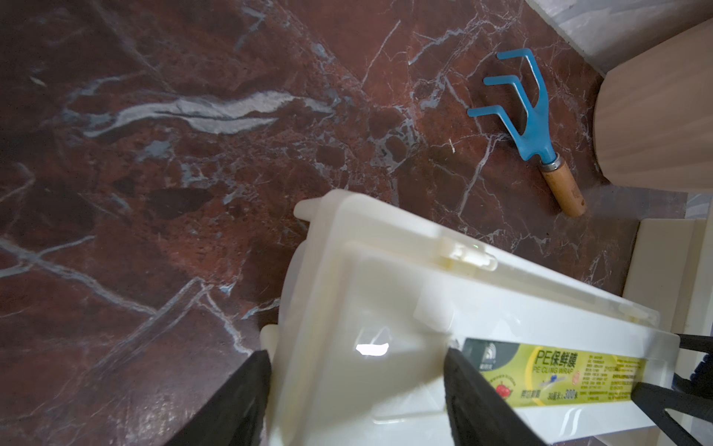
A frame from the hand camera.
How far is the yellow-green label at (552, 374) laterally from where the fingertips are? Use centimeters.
10.6cm to the right
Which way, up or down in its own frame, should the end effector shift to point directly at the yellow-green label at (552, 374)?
down
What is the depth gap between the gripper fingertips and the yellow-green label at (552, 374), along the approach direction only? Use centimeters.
~2.3cm
